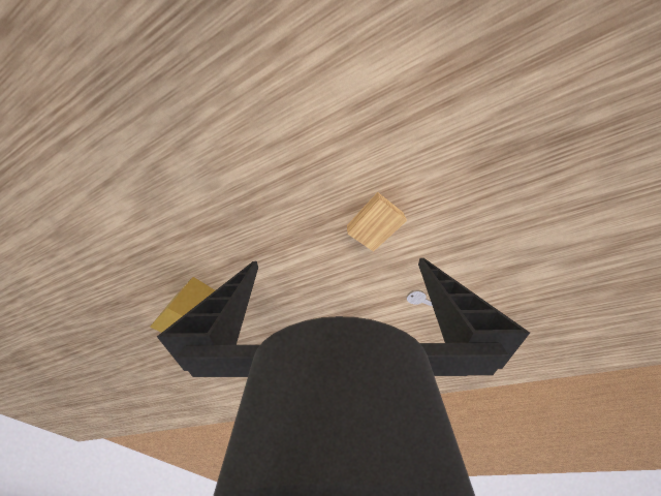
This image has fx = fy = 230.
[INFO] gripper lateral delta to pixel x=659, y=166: 28.1 cm to the right.
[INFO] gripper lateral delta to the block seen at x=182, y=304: 18.5 cm to the left.
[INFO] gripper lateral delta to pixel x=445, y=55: 7.8 cm to the right.
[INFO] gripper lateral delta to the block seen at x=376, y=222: 4.0 cm to the right.
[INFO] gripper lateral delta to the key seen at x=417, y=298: 10.9 cm to the right.
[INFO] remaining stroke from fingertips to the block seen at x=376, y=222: 8.2 cm.
